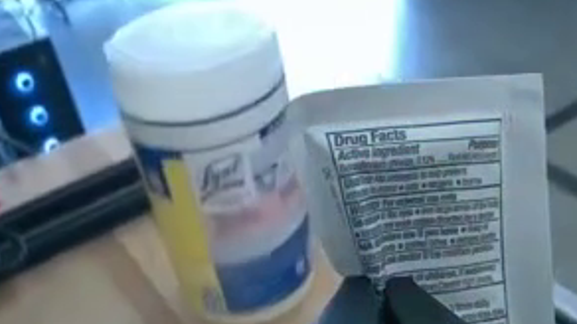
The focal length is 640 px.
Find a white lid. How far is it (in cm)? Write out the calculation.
Position in the image: (194, 52)
Edges: (113, 81), (276, 40)
Apparent span = sqrt((276 - 113)**2 + (81 - 40)**2) = 168 px
Real span ~ 9.7 cm
Depth = focal length * real span / apparent span = 640 * 9.7 / 168 = 37.0 cm
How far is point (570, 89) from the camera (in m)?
2.357
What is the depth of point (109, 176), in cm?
62.0
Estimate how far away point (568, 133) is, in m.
2.139
